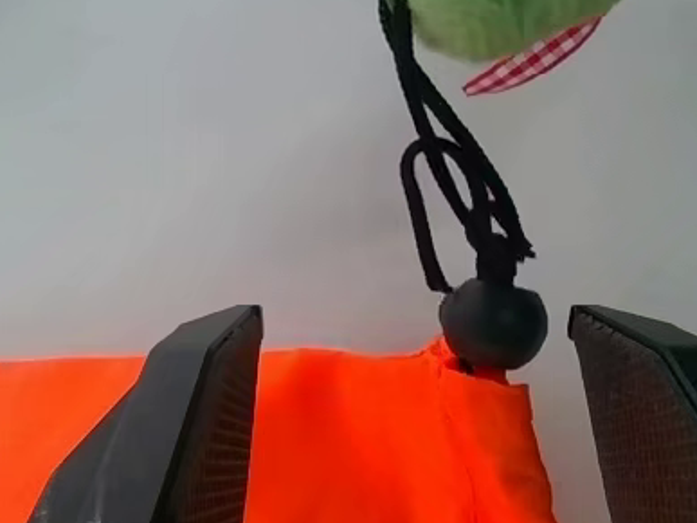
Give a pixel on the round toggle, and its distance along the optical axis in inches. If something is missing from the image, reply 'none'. (496, 327), 4.3 inches
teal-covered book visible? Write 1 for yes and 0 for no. 0
